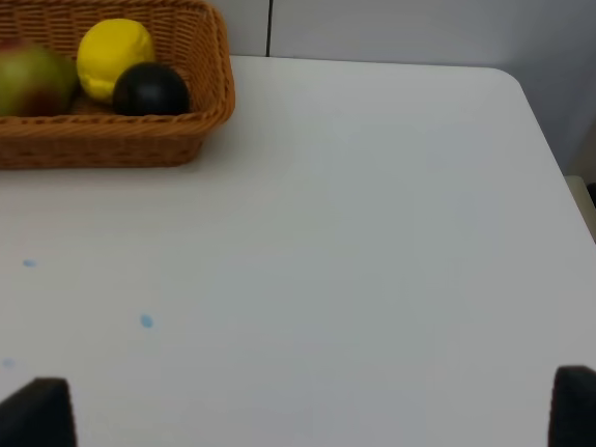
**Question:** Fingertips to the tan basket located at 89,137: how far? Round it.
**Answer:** Approximately 16in.

